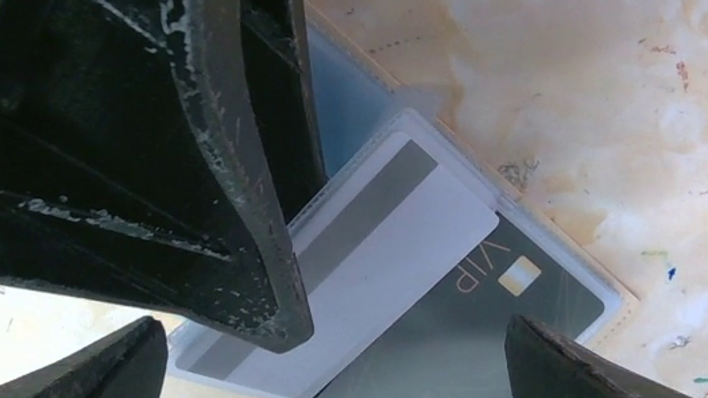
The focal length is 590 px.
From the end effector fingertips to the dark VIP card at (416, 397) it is 2.2 inches.
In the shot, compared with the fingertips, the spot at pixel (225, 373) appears lower.
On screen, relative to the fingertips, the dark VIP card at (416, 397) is lower.
